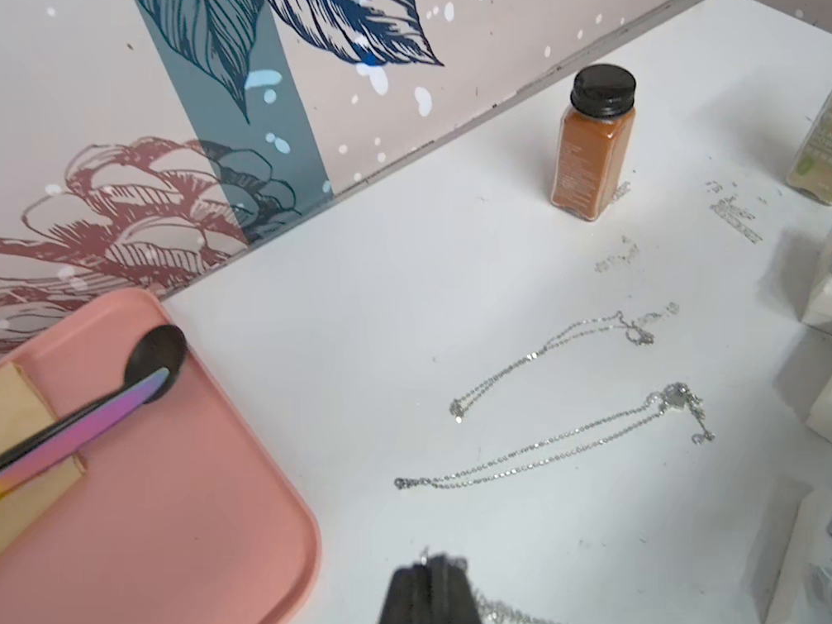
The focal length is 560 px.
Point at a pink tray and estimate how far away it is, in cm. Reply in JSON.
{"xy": [116, 519], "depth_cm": 33.1}
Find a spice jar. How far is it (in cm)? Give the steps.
Location: (591, 141)
Edges: (574, 215), (612, 64)
Size in the image = √((612 − 574)² + (215 − 64)²) = 156 px
True size ≈ 10.9 cm
Distance = focal length × true size ÷ size in the image = 560 × 10.9 ÷ 156 = 39.1 cm
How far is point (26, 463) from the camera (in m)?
0.35
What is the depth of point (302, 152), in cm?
47.6
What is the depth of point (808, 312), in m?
0.37
